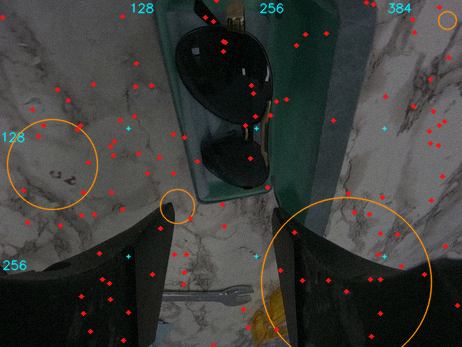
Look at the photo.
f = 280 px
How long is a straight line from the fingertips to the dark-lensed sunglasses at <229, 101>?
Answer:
6.2 centimeters
